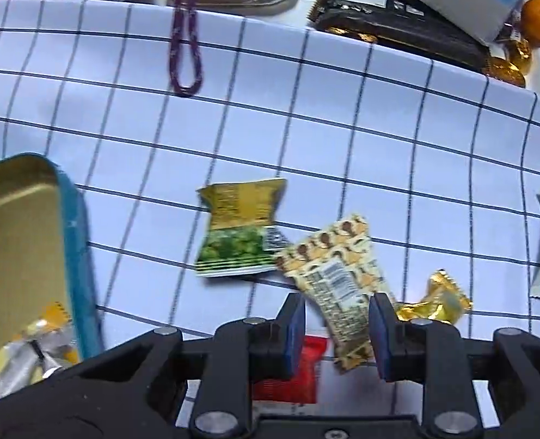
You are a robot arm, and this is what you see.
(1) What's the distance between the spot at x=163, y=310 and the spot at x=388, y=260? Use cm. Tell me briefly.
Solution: The straight-line distance between the spot at x=163, y=310 and the spot at x=388, y=260 is 12.8 cm.
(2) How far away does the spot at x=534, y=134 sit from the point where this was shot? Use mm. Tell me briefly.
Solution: The estimated depth of the spot at x=534, y=134 from the camera is 237 mm.
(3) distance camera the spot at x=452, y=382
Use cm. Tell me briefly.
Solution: The spot at x=452, y=382 sits 6.8 cm from the camera.
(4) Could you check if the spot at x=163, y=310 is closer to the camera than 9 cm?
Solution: nope
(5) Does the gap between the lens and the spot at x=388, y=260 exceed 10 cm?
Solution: yep
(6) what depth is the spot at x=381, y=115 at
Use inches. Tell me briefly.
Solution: The z-distance from the camera to the spot at x=381, y=115 is 9.7 in.
